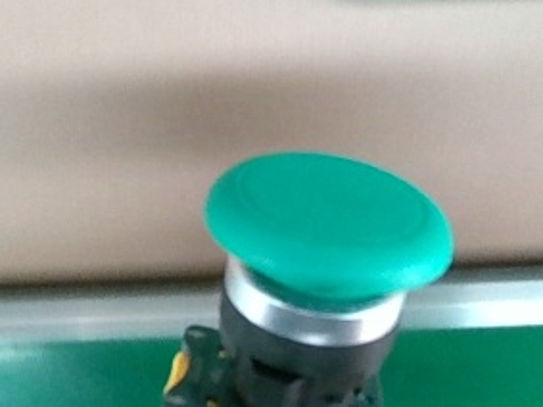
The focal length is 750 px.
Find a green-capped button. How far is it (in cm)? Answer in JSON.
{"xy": [336, 231], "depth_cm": 11.9}
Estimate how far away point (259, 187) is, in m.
0.129
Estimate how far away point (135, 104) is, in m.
0.260
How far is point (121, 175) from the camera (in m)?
0.267
